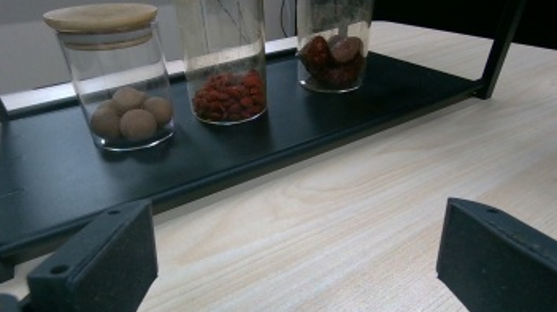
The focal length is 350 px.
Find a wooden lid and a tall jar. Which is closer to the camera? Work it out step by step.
Wooden lid: pixel (97, 18), depth ≈ 19.9 cm
Tall jar: pixel (221, 27), depth ≈ 23.5 cm
Comparison: 19.9 < 23.5
Closer to the camera: wooden lid
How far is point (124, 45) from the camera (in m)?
0.208
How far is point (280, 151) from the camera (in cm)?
22.9
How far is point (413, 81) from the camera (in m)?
0.336
